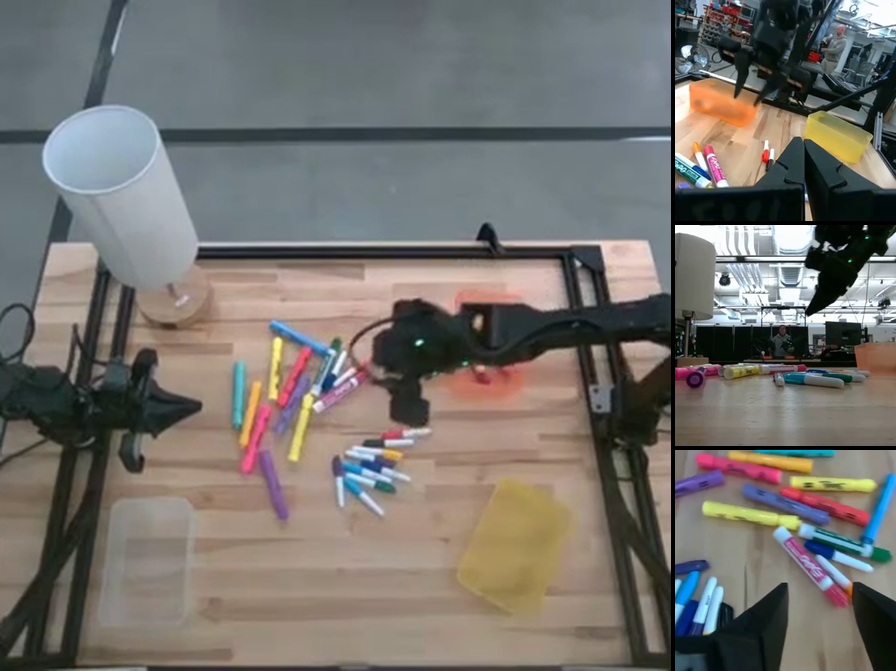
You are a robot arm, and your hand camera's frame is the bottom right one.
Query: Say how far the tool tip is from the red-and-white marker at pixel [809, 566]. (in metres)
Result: approx 0.124 metres
